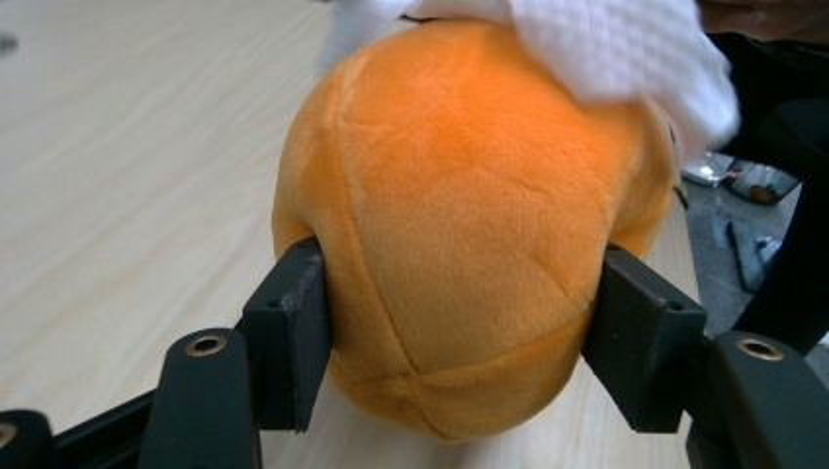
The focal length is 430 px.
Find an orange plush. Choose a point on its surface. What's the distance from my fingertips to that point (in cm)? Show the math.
Where the fingertips would meet: at (450, 263), depth ≈ 11.4 cm
Orange plush: at (464, 180), depth ≈ 7.6 cm
Forward = object depth - fingertip depth = 7.6 - 11.4 = -3.8 cm
Right of the fingertips ≈ -0.1 cm
Down from the fingertips ≈ -1.7 cm
Total distance = √(forward² + right² + down²) = √((-3.8)² + (-0.1)² + (-1.7)²) = 4.2 cm
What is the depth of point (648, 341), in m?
0.071
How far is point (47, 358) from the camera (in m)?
0.161
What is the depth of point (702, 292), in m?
1.137
